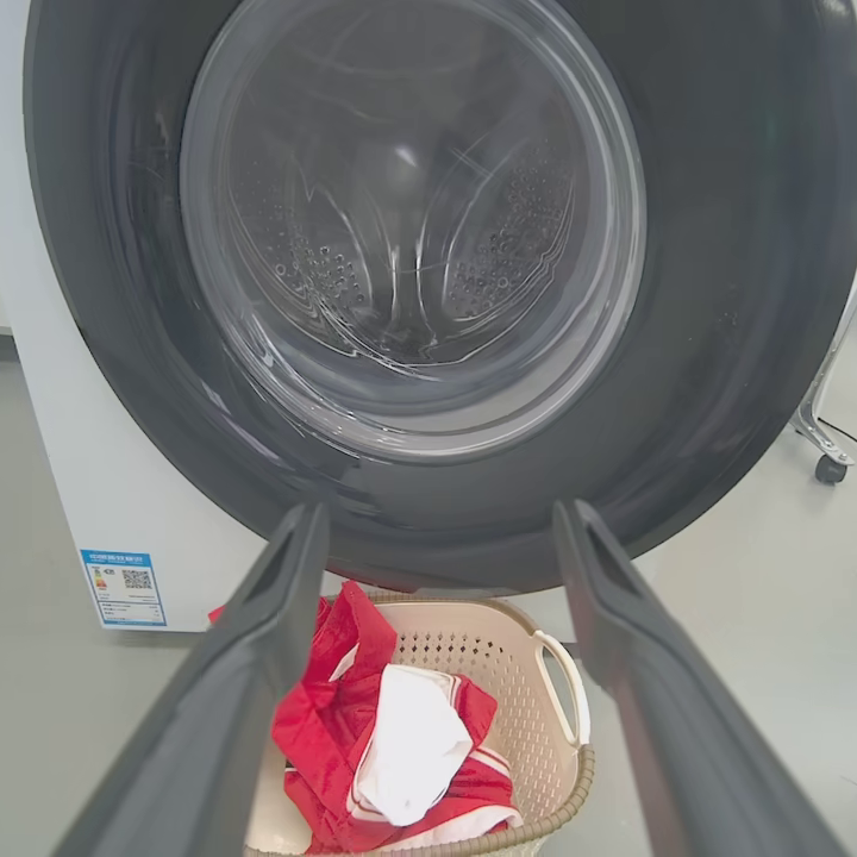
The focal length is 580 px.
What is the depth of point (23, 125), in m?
0.333
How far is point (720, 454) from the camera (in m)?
0.319
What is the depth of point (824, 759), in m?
0.585
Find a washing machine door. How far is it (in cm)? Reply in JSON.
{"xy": [740, 299], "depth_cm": 29.5}
